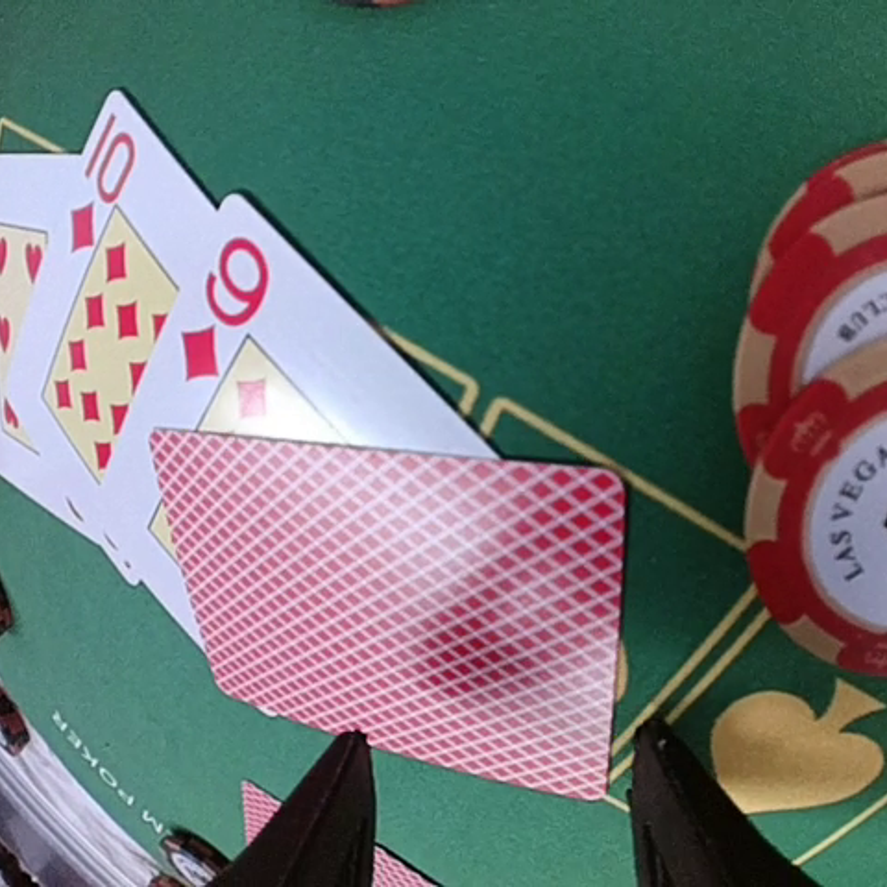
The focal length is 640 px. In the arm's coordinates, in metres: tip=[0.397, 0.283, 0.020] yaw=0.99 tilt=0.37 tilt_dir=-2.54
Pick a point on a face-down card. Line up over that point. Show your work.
Face-down card: at (405, 610)
Where the gripper would land: (519, 732)
Error right in the picture ≈ -0.020 m
Error up in the picture ≈ 0.021 m
Picture right, in the arm's axes = (cos(yaw), sin(yaw)) = (cos(0.99), sin(0.99)) = (0.549, 0.836)
Picture up, in the arm's axes = (-sin(yaw), cos(yaw)) = (-0.836, 0.549)
Move = error right * picture right + error up * picture up = -0.020 * (0.549, 0.836) + 0.021 * (-0.836, 0.549) = (-0.029, -0.005) m
Target = tip + move = (0.397, 0.283) + (-0.029, -0.005) = (0.368, 0.278) m
Distance to move = sqrt((-0.029)^2 + (-0.005)^2) = 0.029 m
Lined up to begin with (within 0.02 m)? 0.029 >= 0.02, so no
